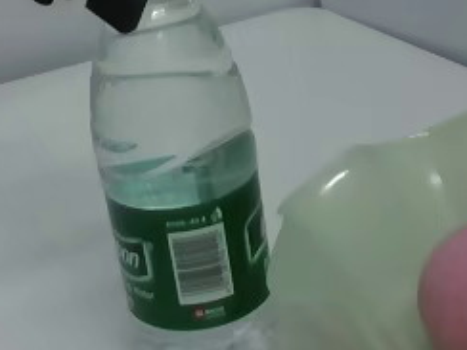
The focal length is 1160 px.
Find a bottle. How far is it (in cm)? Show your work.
Location: (169, 94)
Edges: (99, 161), (252, 135)
Size in the image = sqrt((252 - 99)^2 + (161 - 135)^2) = 155 px
Real size: about 5.7 cm
Distance = focal length * real size / size in the image = 1160 * 5.7 / 155 = 42.7 cm
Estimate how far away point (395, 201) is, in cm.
51.4
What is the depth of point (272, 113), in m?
0.723
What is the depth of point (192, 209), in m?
0.421
